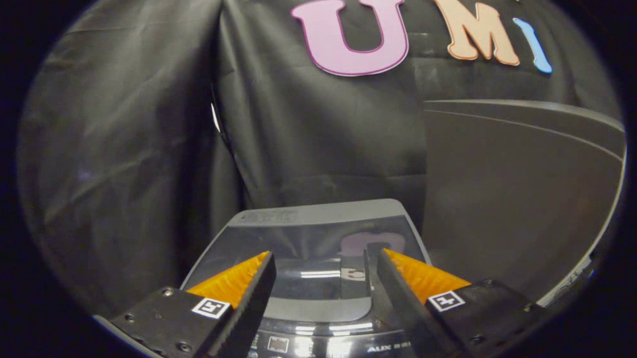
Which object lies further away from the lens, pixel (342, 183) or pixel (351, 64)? Pixel (342, 183).
